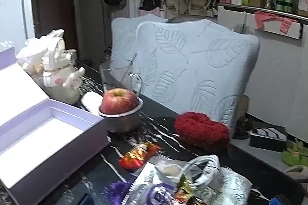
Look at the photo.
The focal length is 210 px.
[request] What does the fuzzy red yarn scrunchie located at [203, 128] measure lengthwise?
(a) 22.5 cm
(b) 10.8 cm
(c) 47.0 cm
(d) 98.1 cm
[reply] b
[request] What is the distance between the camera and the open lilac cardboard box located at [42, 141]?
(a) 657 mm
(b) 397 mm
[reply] b
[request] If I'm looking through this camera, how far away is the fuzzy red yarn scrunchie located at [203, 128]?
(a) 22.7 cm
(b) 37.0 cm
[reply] b
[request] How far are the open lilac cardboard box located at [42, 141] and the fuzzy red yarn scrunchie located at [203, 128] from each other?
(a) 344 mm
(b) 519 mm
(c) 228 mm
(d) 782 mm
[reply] a
